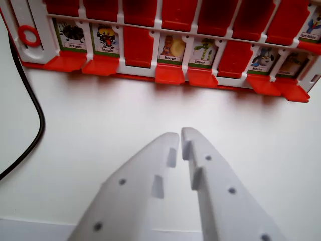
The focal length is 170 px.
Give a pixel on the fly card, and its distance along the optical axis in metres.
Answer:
(107, 40), 0.165 metres

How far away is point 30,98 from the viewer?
0.182m

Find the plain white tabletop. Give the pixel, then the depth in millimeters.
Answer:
[99,135], 188 millimeters

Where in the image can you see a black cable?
(38, 109)

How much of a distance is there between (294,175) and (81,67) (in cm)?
26.1

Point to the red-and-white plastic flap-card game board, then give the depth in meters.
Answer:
(150, 70), 0.178 meters

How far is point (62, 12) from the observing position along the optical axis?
0.143 metres

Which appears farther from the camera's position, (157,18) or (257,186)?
(257,186)

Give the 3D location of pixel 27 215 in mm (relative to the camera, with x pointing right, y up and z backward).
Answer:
(-139, -103, -176)

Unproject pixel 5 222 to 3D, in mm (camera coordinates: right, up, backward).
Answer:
(-162, -111, -174)

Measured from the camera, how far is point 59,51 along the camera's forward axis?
168 mm

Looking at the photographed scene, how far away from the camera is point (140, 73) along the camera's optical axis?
0.593 feet

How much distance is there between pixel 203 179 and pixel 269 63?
16.7cm

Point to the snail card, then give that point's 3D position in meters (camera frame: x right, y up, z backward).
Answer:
(171,48), at (0.009, 0.066, -0.170)

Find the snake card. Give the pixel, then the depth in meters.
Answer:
(202, 52), 0.173 meters

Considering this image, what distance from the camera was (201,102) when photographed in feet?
0.654

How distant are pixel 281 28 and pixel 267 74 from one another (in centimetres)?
5.0

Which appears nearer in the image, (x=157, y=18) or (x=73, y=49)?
(x=157, y=18)

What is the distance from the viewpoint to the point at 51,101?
18.5cm

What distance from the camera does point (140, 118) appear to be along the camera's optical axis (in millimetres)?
192

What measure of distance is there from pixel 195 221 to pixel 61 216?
0.143 m

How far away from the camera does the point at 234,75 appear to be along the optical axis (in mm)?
181
